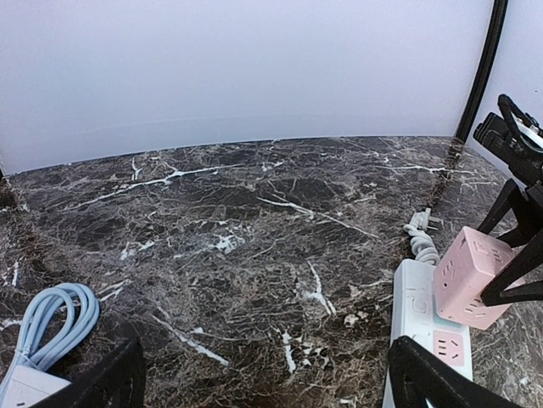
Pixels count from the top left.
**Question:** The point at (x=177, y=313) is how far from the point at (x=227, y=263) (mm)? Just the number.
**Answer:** 77

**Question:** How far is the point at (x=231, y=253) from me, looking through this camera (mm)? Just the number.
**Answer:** 317

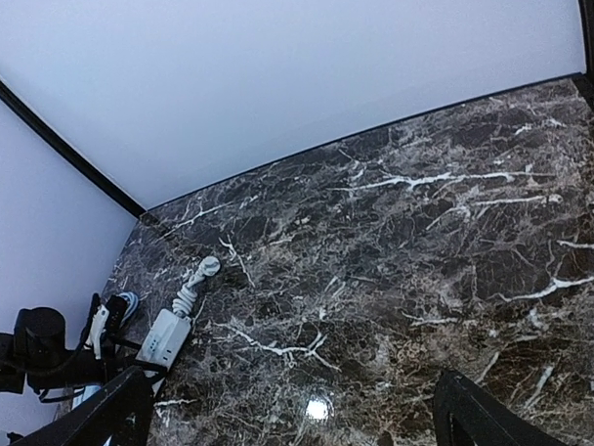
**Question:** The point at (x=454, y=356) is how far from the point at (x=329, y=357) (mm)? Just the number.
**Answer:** 136

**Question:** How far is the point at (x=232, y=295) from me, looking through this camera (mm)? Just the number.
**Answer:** 498

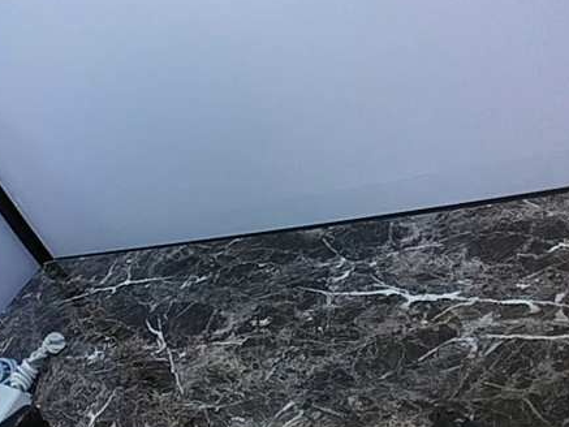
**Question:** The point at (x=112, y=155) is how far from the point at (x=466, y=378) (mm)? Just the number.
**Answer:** 621

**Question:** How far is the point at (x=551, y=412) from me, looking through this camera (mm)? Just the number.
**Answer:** 290

